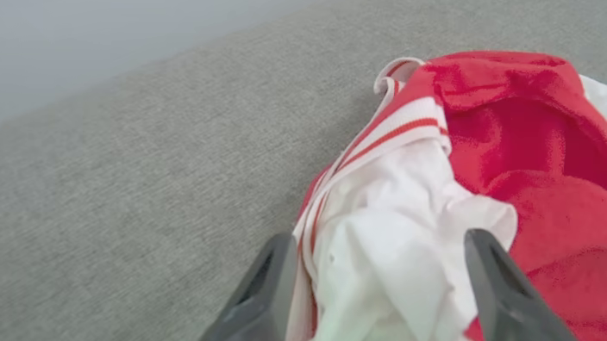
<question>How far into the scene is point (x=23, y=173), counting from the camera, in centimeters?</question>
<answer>It's roughly 24.6cm from the lens.</answer>
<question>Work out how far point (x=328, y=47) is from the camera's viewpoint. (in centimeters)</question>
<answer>The camera is 29.4cm from point (x=328, y=47).</answer>
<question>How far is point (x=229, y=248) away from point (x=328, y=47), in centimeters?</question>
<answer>I'd say 15.4cm.</answer>
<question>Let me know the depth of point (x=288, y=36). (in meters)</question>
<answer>It's roughly 0.301m from the lens.</answer>
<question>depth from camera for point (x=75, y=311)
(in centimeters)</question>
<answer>I'd estimate 20.2cm.</answer>
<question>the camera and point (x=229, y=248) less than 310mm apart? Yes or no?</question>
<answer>yes</answer>
